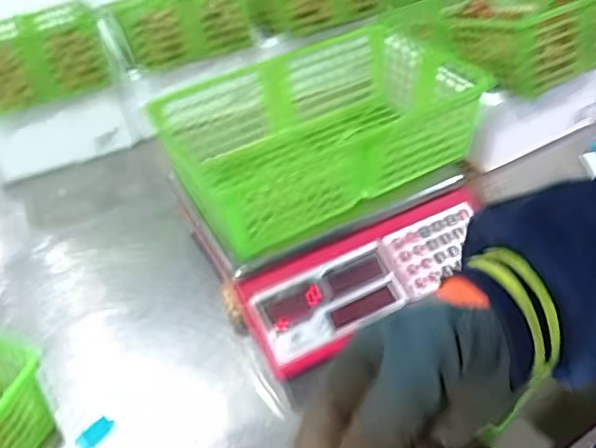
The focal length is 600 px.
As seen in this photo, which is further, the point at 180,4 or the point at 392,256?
the point at 180,4

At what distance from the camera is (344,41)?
0.769 meters

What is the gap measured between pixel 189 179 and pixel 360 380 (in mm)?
463

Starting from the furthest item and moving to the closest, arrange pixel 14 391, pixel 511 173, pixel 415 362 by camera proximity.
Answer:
1. pixel 511 173
2. pixel 14 391
3. pixel 415 362

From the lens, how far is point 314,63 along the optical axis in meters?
0.758

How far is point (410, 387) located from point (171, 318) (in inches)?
19.05

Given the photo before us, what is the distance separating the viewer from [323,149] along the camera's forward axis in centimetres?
74.6

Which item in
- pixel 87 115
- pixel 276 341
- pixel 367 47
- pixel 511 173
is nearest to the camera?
pixel 276 341

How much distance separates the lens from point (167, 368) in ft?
2.253

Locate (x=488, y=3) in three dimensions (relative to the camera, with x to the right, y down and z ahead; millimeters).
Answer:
(296, -343, 926)

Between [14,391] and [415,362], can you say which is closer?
[415,362]

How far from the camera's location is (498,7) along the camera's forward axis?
3.009ft

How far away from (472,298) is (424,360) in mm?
44

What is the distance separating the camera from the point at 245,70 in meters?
0.718

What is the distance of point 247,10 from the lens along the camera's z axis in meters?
0.899

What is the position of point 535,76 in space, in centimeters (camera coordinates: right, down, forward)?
(28.9, -17.9, 72.4)

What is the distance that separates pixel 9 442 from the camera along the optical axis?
55.2 centimetres

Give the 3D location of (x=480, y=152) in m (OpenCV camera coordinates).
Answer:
(0.252, -0.099, 0.822)

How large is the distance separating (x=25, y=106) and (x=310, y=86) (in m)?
0.411

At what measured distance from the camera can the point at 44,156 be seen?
101.0cm

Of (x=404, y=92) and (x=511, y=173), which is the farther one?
(x=511, y=173)

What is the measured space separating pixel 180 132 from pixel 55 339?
0.295 metres

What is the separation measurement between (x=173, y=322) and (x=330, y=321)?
211 mm
